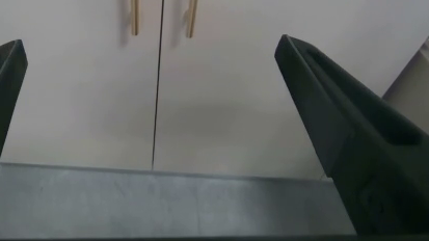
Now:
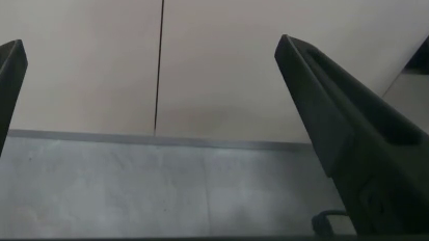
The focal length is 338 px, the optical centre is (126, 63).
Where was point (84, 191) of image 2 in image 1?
[90, 218]
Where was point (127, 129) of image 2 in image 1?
[128, 164]
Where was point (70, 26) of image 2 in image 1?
[79, 88]
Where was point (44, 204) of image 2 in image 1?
[54, 229]
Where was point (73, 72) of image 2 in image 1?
[81, 121]
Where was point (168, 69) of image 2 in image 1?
[164, 120]
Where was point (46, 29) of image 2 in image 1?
[59, 90]
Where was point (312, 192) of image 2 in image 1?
[292, 220]
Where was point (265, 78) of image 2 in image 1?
[248, 128]
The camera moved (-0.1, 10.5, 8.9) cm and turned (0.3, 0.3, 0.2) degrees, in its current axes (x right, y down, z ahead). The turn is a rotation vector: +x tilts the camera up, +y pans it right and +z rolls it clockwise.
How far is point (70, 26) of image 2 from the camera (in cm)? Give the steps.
Match in image 1: (79, 88)
Lens distortion: small
Corrected for the turn = (79, 88) rotated by (-0.3, -0.3, -0.2) degrees = (77, 90)
Shift in y = 90 - 26 = 64 px
Pixels from centre = 90 - 63 = 27 px
Depth = (focal length · move down - pixels from centre · move ahead) / shift = (338 · 10.5 - 27 · 8.9) / 64 = (3549 - 240.3) / 64 = 3308.7 / 64 = 51.7 cm
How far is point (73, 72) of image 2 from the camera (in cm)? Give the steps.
Match in image 1: (81, 121)
Lens distortion: small
Corrected for the turn = (81, 121) rotated by (-0.3, -0.3, -0.2) degrees = (79, 123)
Shift in y = 123 - 72 = 51 px
Pixels from centre = 123 - 63 = 60 px
Depth = (focal length · move down - pixels from centre · move ahead) / shift = (338 · 10.5 - 60 · 8.9) / 51 = (3549 - 534) / 51 = 3015 / 51 = 59.1 cm
